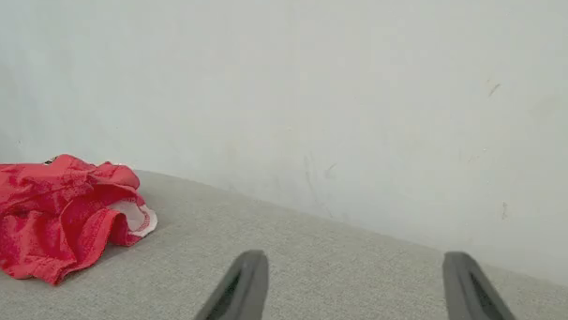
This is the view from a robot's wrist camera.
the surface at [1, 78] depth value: 1.08m
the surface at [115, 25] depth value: 0.76m
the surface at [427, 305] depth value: 0.31m
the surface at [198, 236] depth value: 0.43m
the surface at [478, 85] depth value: 0.43m
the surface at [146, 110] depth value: 0.80m
